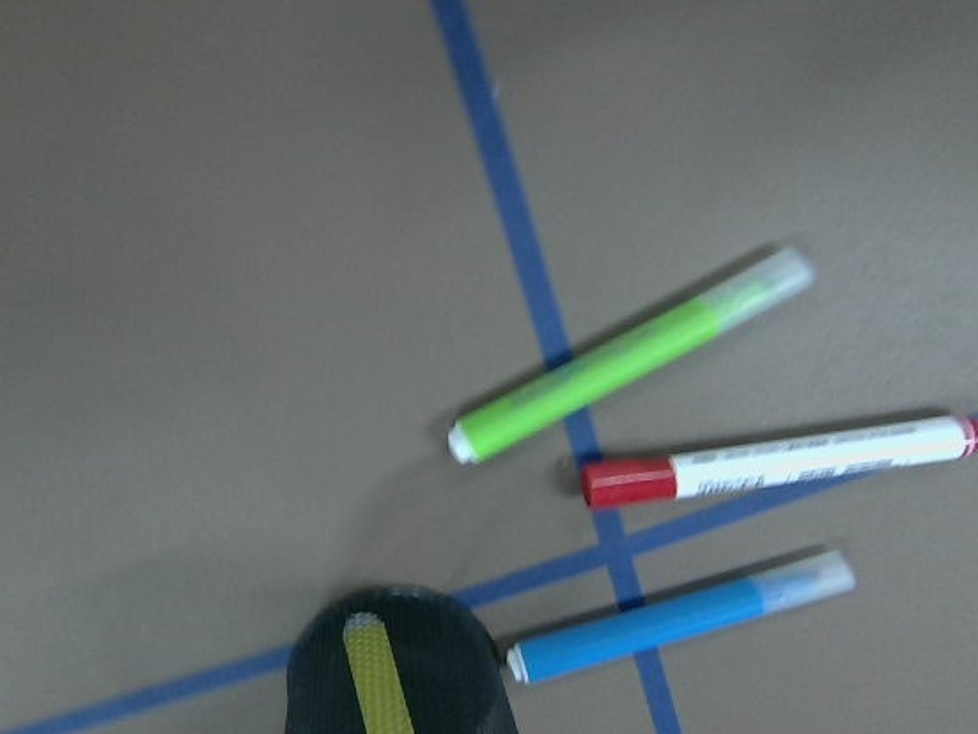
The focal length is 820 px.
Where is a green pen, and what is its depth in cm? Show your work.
Pixel: (484, 433)
Endpoints: (450, 450), (808, 263)
Apparent size = sqrt((808 - 450)^2 + (450 - 263)^2) = 404 px
Actual size: about 13.5 cm
Depth = focal length * actual size / apparent size = 820 * 13.5 / 404 = 27.4 cm
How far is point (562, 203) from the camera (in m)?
0.270
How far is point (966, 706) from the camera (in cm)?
34.3
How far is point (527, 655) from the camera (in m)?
0.309
